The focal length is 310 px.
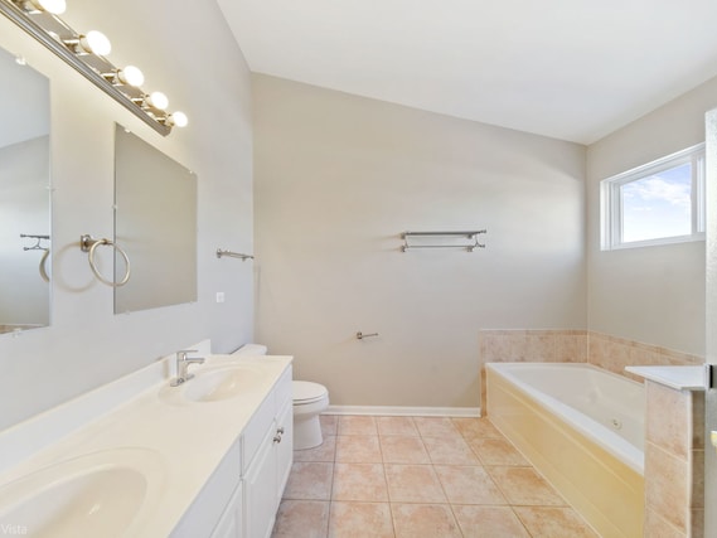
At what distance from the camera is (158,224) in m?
1.40

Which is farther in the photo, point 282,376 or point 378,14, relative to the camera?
point 378,14

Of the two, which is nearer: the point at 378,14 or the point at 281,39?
the point at 378,14

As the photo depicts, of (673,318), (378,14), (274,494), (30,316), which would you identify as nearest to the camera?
(30,316)

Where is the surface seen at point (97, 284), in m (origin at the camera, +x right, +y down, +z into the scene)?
(-0.92, 0.05, 1.03)

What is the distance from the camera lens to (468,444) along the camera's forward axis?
7.82 feet

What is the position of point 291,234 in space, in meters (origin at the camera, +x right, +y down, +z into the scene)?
(-0.61, -0.30, 2.73)

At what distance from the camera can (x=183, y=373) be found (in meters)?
1.36

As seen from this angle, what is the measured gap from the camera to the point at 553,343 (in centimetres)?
288

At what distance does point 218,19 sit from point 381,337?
8.74 ft

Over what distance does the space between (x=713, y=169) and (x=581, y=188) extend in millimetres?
2176

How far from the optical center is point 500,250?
2.84 m

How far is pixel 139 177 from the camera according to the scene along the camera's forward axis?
1255mm

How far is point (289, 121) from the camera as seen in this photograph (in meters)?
2.73

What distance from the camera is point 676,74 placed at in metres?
1.96

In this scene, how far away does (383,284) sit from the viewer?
9.14 feet

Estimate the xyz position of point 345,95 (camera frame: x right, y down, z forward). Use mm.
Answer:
(-125, -1540, 2739)

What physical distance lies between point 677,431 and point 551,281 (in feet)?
6.19

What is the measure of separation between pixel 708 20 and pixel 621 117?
892mm

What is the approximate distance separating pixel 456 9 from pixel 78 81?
1.85m

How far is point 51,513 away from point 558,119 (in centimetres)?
344

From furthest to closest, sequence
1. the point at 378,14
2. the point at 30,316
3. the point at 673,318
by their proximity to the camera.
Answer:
the point at 673,318 > the point at 378,14 > the point at 30,316

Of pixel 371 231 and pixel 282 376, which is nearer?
pixel 282 376
